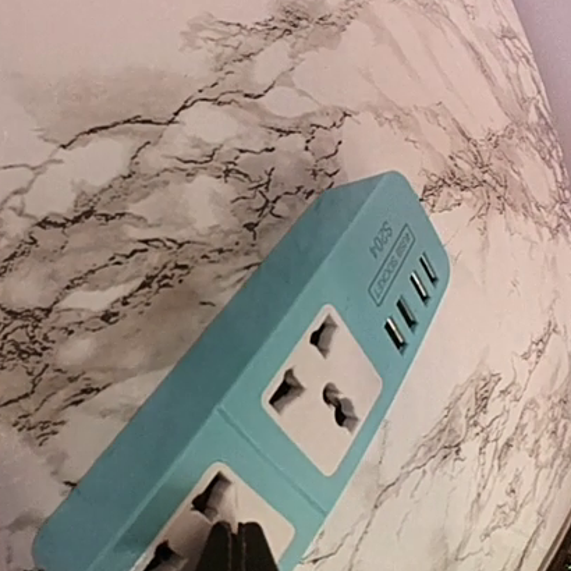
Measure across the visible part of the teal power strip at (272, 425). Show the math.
Actual size ≈ 5.5 cm
Edge pixels: (187, 354), (344, 485)
Apparent size = √((344 − 187)² + (485 − 354)²) = 204 px
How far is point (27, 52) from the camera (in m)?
0.11
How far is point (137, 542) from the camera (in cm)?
8.4
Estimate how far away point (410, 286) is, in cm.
14.2
